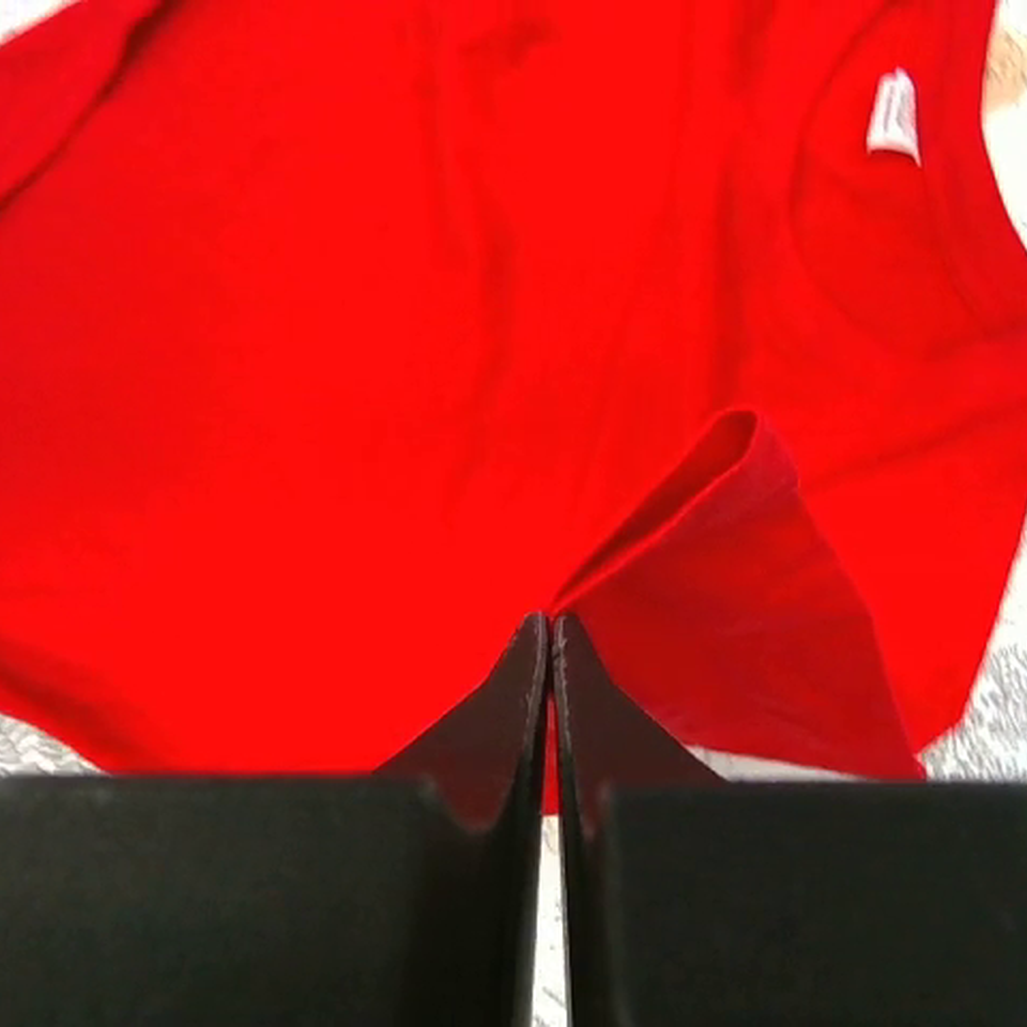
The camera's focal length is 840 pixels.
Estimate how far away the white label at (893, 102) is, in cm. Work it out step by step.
True span ≈ 3.1 cm
Endpoints: (893, 71), (893, 150)
Apparent span = 150 − 71 = 79 px
Depth = focal length × true span ÷ apparent span = 840 × 3.1 ÷ 79 = 33.0 cm
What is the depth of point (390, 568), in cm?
36.5
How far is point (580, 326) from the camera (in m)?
0.346
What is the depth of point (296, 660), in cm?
37.4
